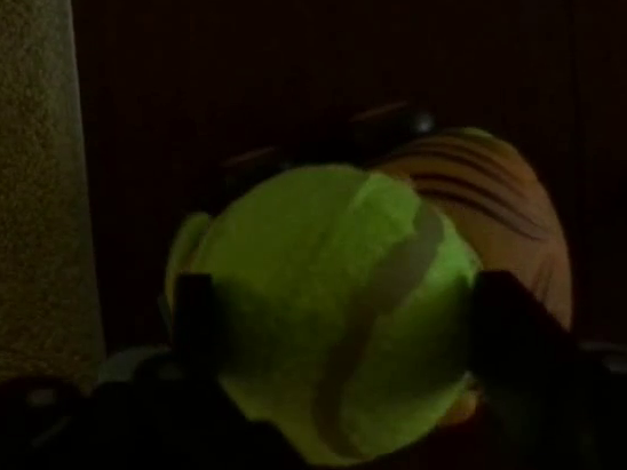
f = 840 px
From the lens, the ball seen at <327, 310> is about 15.8 cm away.
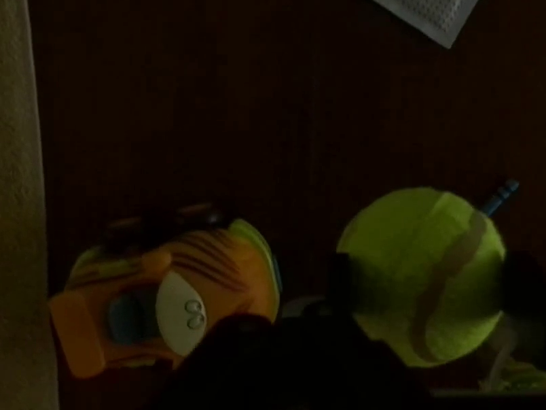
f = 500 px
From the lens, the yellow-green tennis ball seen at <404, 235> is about 15.9 cm away.
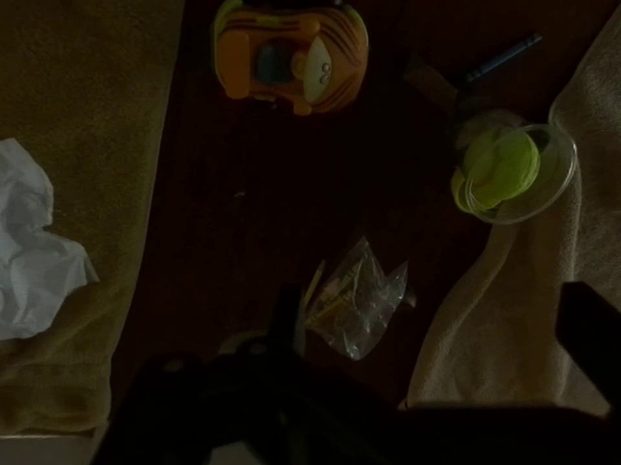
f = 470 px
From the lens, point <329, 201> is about 50.6 cm away.
